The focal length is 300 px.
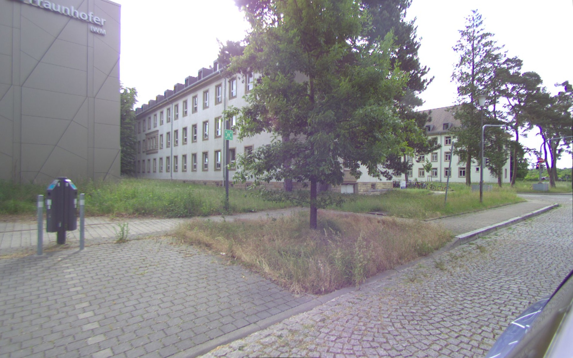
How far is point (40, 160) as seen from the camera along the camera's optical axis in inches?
534

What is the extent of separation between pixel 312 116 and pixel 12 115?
557 inches

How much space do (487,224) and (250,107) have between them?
7.91 meters

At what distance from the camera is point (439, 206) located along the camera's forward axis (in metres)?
11.6

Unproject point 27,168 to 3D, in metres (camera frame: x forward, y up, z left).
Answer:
(13.28, 0.32, 11.43)

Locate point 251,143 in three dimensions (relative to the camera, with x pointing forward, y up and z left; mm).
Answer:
(27065, 2864, 2863)

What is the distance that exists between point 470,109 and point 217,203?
42039 millimetres

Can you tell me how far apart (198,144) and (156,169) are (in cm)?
1500

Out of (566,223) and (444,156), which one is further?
(444,156)

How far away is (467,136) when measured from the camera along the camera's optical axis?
40194 millimetres

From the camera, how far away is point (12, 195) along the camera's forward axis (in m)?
10.2

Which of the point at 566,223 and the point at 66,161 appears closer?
the point at 566,223

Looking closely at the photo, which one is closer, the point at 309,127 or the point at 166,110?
the point at 309,127

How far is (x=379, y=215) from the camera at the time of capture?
923cm

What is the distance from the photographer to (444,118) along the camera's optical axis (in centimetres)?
7141

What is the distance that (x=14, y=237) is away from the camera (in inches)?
265

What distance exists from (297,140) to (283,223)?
2.92 meters

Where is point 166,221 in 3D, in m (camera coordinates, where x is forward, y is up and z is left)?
(9.18, -1.37, 3.60)

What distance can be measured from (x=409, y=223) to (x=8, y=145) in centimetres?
1623

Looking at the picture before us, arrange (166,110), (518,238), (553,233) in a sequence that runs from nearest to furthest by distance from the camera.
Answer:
(518,238) → (553,233) → (166,110)

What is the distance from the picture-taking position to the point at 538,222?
10386 millimetres

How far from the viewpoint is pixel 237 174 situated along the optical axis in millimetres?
7830

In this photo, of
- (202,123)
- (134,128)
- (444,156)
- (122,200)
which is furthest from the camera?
(444,156)
